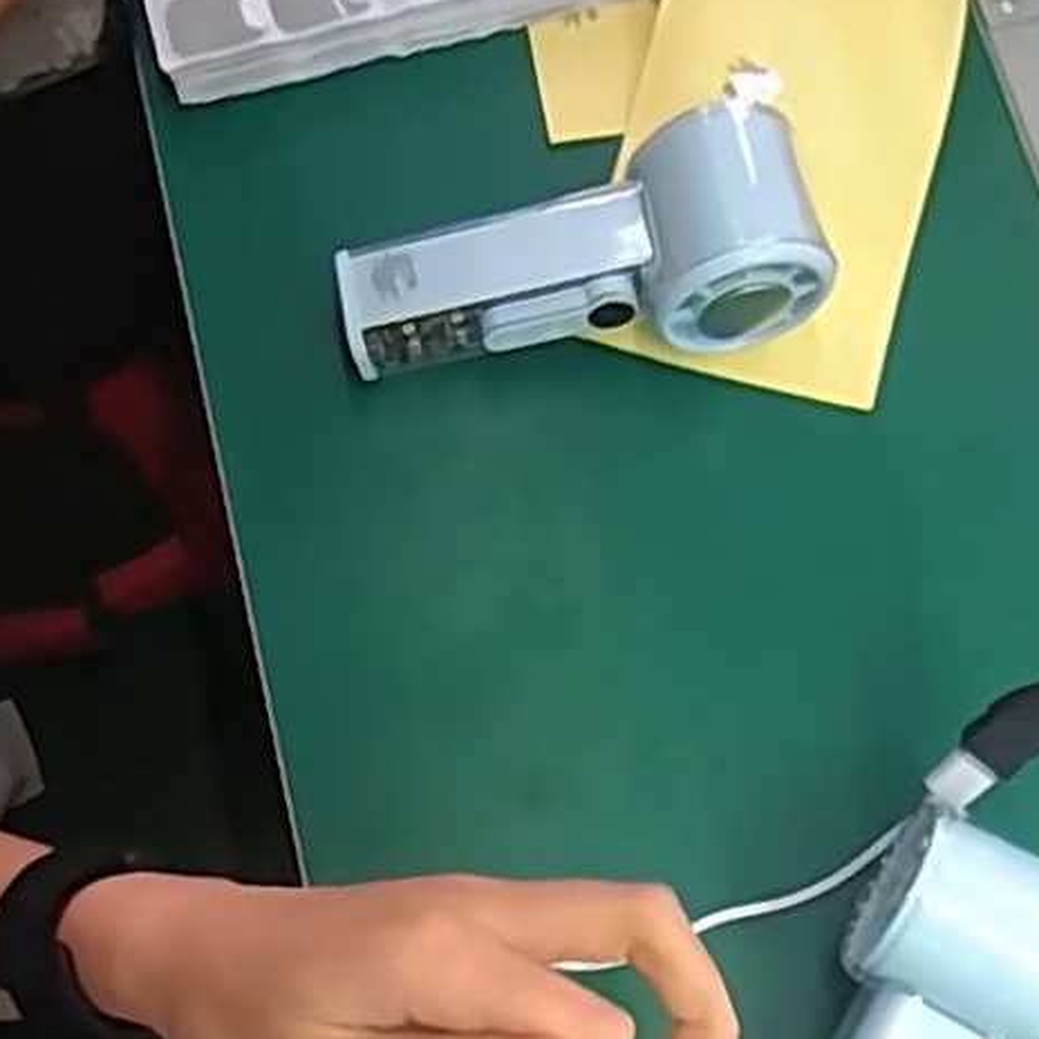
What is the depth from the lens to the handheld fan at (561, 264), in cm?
41.8
